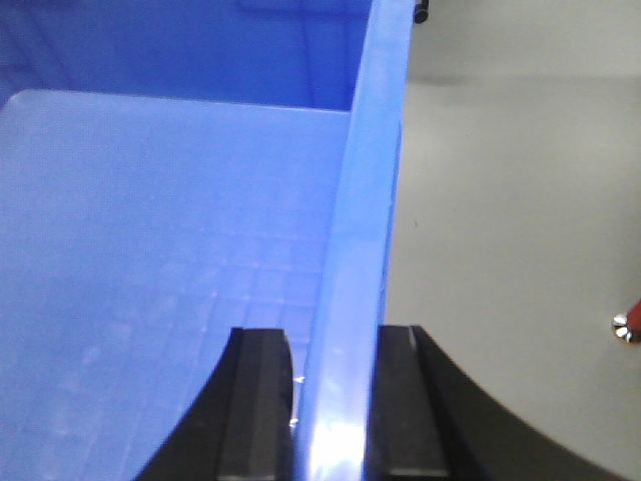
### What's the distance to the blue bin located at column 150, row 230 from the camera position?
It's about 30.2 cm away.

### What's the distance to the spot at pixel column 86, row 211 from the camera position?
It's about 33.4 cm away.

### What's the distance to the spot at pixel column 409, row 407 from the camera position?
It's about 9.0 cm away.

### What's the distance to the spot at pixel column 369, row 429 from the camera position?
It's about 10.1 cm away.

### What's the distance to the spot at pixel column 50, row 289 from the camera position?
It's about 30.5 cm away.

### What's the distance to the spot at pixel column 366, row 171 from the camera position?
It's about 14.7 cm away.

